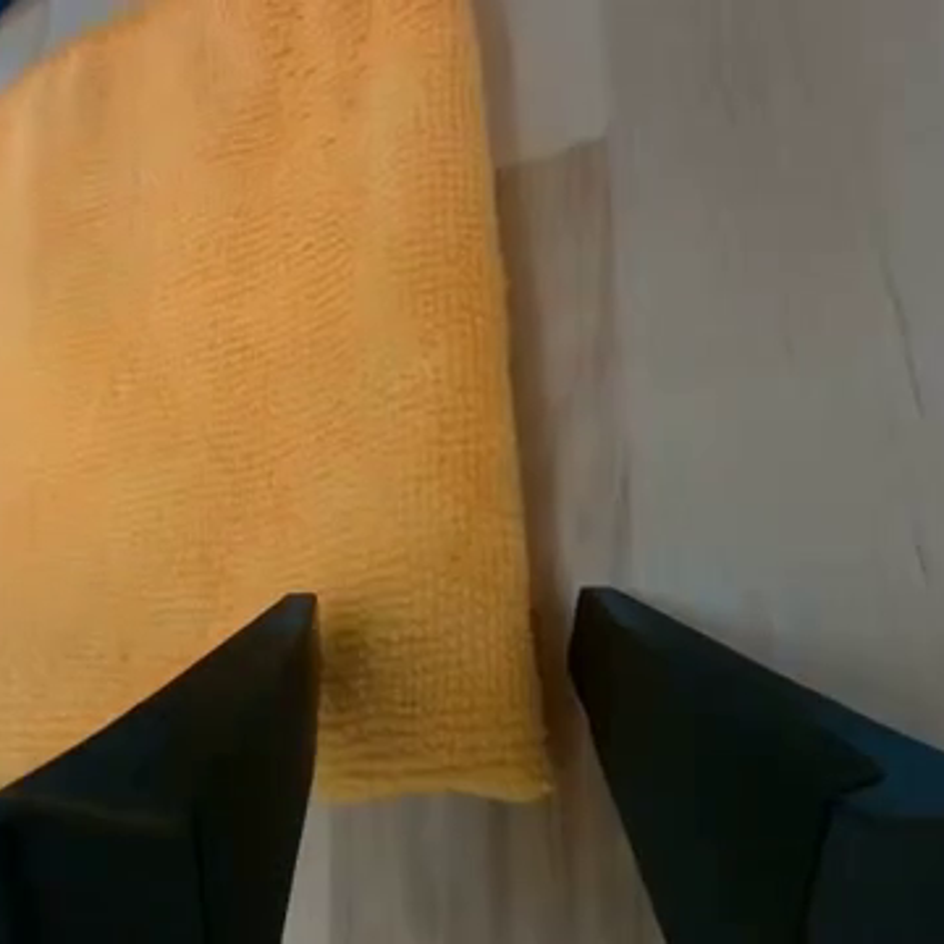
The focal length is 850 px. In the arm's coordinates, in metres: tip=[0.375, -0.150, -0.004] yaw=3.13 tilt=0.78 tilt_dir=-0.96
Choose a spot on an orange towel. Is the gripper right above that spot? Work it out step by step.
Orange towel: pixel (135, 418)
Spot straight below the gripper: (450, 631)
Offset right in the picture ≈ -0.060 m
Offset up in the picture ≈ 0.040 m
Picture right, in the arm's axes = (cos(yaw), sin(yaw)) = (cos(3.13), sin(3.13)) = (-1.000, 0.012)
Picture up, in the arm's axes = (-sin(yaw), cos(yaw)) = (-0.012, -1.000)
Move = offset right * picture right + offset up * picture up = -0.060 * (-1.000, 0.012) + 0.040 * (-0.012, -1.000) = (0.060, -0.041) m
Target = tip + move = (0.375, -0.150) + (0.060, -0.041) = (0.435, -0.191) m
Distance to move = sqrt(0.060^2 + (-0.041)^2) = 0.073 m
Lined up (within 0.02 m)? 0.073 >= 0.02, so no
